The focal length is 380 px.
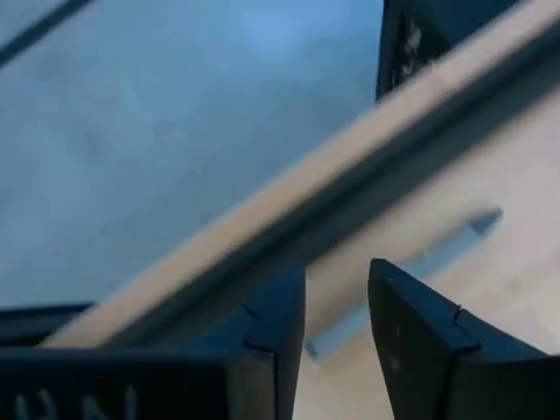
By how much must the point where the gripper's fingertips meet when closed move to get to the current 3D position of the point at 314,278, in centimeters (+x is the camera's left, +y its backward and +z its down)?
(0.4, -3.7, 0.6)

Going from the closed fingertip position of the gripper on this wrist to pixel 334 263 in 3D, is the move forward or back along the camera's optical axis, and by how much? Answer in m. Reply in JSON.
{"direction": "forward", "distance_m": 0.037}

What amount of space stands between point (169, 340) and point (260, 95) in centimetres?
102.5

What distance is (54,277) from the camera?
1.083m

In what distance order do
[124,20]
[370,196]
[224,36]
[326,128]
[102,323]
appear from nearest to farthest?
1. [370,196]
2. [102,323]
3. [326,128]
4. [224,36]
5. [124,20]

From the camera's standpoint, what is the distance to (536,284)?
129 millimetres

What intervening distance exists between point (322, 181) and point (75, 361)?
112 mm

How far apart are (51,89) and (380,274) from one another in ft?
4.627

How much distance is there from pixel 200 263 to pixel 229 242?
0.048ft

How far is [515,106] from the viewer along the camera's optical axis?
130 mm

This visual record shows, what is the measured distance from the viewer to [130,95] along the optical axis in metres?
1.167

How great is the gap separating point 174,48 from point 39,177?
55.9 centimetres

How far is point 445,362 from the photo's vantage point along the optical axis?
0.058 metres

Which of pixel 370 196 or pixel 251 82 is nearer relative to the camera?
pixel 370 196

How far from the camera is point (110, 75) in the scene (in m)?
1.196

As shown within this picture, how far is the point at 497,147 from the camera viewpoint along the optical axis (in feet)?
0.463

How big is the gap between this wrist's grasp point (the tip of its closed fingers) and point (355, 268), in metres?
0.037

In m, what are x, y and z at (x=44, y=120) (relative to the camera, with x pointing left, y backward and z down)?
(0.721, -1.204, -0.274)

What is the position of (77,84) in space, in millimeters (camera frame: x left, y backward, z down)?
(627, -1212, -390)

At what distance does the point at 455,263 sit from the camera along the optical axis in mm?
137

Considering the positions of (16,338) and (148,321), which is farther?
(16,338)

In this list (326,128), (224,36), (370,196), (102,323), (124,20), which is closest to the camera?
(370,196)

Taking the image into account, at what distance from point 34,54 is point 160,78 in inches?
18.25

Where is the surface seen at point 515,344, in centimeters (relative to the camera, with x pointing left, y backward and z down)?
(-3.8, -5.8, 2.2)

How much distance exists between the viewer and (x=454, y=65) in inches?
5.34

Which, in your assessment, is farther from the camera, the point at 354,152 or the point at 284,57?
the point at 284,57

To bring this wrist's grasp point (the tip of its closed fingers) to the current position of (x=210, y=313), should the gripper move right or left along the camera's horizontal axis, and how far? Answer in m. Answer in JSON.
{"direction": "left", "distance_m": 0.041}
